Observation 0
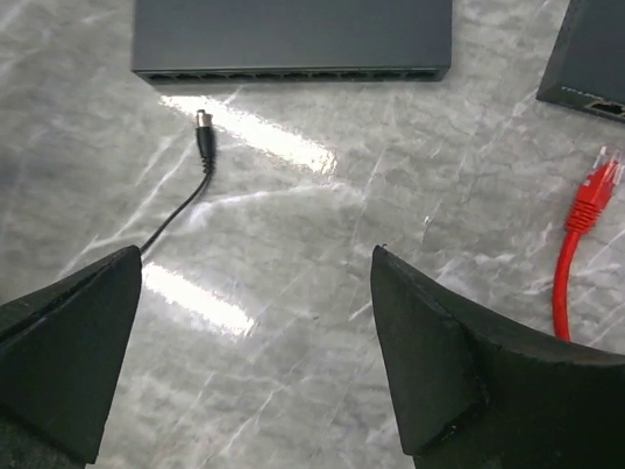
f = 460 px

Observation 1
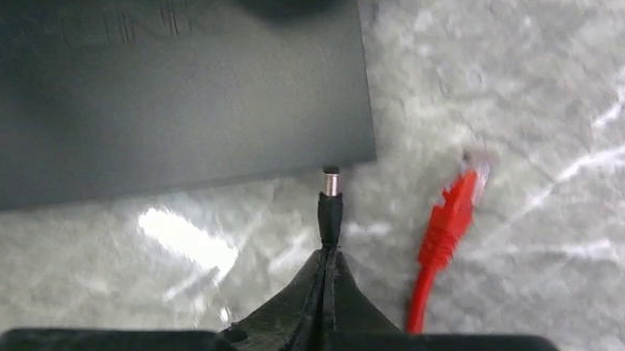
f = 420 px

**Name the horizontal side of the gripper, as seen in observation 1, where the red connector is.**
right

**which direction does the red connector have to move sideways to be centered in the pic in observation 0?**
left

